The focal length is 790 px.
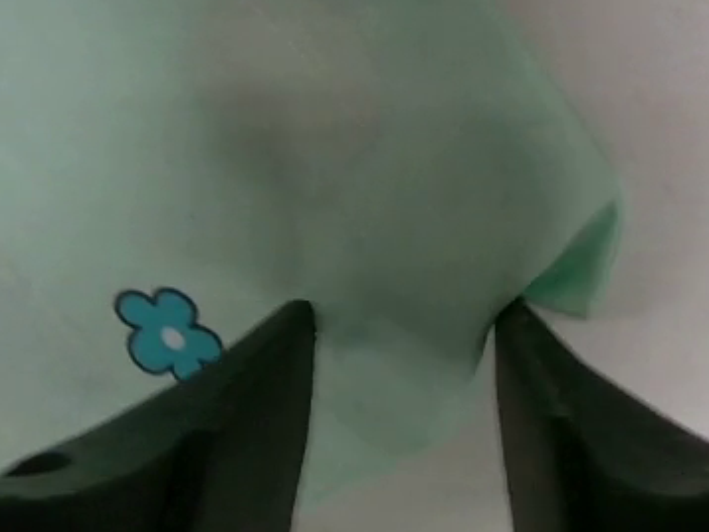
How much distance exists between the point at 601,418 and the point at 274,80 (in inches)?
3.01

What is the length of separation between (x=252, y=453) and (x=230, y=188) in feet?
0.218

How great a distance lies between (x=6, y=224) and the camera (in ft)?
0.532

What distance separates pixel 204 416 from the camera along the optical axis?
0.092m

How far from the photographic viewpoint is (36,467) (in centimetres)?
7.8

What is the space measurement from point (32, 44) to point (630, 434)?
11.5 centimetres

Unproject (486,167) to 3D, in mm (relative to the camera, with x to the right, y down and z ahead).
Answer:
(22, -17, 129)

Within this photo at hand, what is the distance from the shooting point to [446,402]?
0.165 m

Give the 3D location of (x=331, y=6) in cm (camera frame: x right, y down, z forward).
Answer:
(-0.3, -4.0, 12.0)

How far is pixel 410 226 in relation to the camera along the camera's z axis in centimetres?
14.0

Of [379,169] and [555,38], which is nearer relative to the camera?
[555,38]

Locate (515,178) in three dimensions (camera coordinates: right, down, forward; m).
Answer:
(0.027, -0.015, 0.128)

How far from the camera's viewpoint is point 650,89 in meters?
0.116

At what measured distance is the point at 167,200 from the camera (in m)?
0.150

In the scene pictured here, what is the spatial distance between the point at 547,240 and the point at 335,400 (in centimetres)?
6.2

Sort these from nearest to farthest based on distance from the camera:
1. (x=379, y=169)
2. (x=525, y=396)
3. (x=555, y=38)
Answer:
(x=525, y=396)
(x=555, y=38)
(x=379, y=169)

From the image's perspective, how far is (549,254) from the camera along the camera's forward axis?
136 mm

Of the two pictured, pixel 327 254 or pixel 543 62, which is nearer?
pixel 543 62

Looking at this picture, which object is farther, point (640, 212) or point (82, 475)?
point (640, 212)

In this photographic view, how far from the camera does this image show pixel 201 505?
0.235ft

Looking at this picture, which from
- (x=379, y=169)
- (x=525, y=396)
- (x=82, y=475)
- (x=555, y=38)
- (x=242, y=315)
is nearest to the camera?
(x=82, y=475)

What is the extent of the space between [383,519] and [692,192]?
113 mm

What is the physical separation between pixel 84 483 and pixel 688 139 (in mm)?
98
